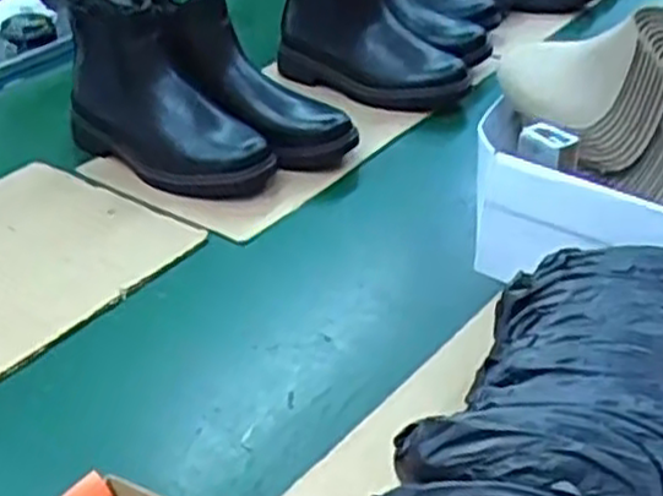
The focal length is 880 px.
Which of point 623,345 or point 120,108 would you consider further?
point 120,108

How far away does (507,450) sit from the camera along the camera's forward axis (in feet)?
1.498

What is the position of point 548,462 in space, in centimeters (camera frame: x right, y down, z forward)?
(10.7, 10.6, 45.1)

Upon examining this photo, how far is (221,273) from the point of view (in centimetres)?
75.5

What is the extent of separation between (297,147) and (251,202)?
0.084 meters

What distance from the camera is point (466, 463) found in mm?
461

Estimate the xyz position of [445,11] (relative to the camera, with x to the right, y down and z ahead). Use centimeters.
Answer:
(15.0, -31.1, 115.9)

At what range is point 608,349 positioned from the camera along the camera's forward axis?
0.511 meters

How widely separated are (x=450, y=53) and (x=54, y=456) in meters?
0.663

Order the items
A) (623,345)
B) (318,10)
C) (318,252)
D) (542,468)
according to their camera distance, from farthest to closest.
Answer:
(318,10) > (318,252) > (623,345) > (542,468)

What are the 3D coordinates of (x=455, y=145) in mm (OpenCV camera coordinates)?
(134, -112, 962)

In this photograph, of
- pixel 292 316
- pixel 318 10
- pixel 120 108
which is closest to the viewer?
pixel 292 316

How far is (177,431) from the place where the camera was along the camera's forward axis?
62.7cm

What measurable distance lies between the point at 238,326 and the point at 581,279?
0.270 meters

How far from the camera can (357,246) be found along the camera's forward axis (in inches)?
31.30

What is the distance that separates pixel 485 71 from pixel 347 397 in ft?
1.915

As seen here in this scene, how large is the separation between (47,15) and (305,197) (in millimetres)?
540

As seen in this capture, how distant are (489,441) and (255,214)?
43.0 cm

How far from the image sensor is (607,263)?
579 mm

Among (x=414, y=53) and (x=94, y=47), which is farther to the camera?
(x=414, y=53)

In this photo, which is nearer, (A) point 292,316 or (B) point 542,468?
(B) point 542,468

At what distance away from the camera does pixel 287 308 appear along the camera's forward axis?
71.7cm

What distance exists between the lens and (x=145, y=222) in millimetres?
843
